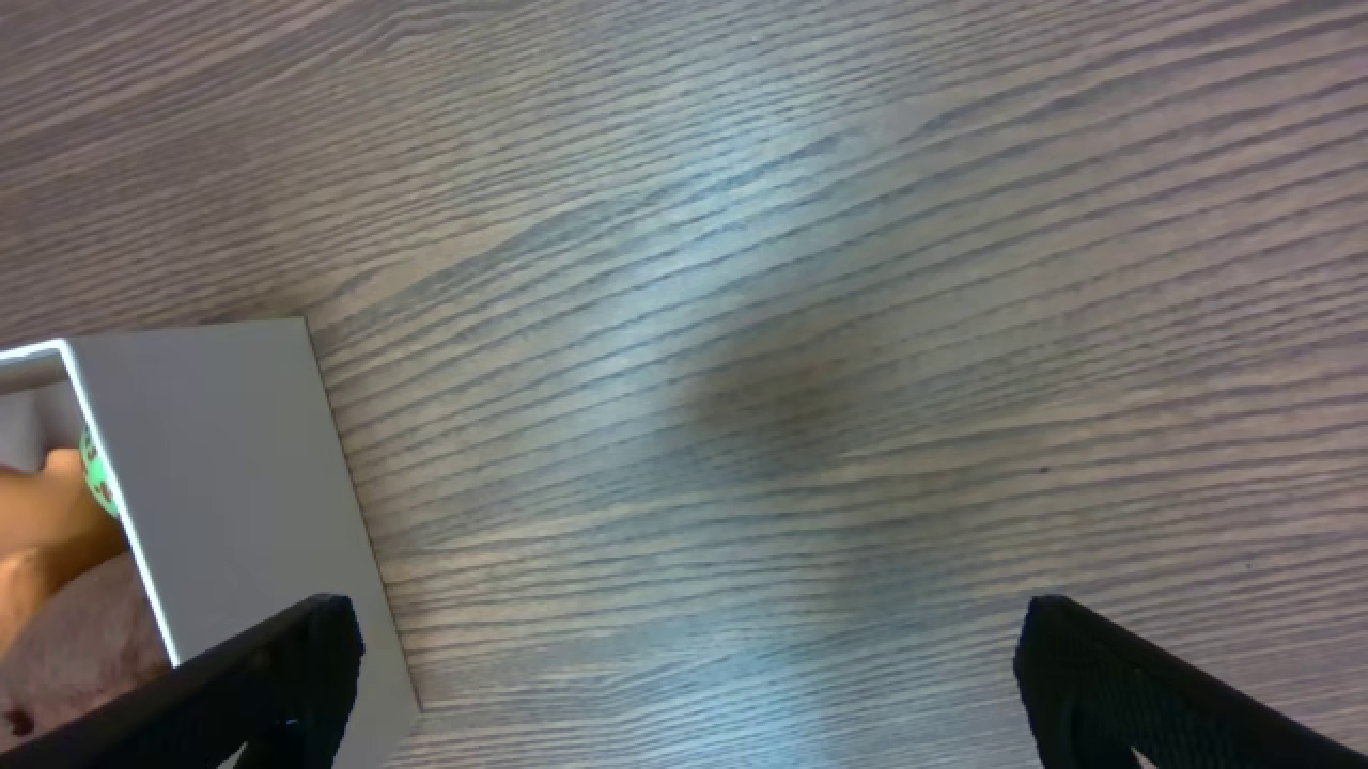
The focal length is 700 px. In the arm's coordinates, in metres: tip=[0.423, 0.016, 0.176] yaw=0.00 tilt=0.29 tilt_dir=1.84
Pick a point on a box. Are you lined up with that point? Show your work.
Box: pixel (197, 402)
Where the gripper would land: (717, 402)
Gap right in the image ≈ -0.168 m
Gap up in the image ≈ 0.009 m
Image right, in the arm's axes = (cos(yaw), sin(yaw)) = (cos(0.00), sin(0.00)) = (1.000, 0.000)
Image up, in the arm's axes = (-sin(yaw), cos(yaw)) = (0.000, 1.000)
Move = gap right × image right + gap up × image up = -0.168 × (1.000, 0.000) + 0.009 × (0.000, 1.000) = (-0.168, 0.009) m
Target = tip + move = (0.423, 0.016) + (-0.168, 0.009) = (0.255, 0.025) m
Distance to move = √((-0.168)² + 0.009²) = 0.168 m
Lined up (within 0.02 m)? 0.168 ≥ 0.02, so no
